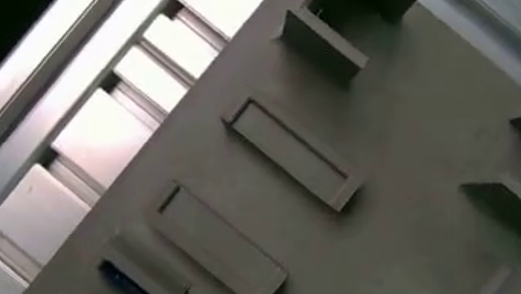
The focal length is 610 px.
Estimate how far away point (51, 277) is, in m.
0.240
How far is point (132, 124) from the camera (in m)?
0.248
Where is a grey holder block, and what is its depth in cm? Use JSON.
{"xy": [255, 120], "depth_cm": 23.3}
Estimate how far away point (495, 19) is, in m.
0.253
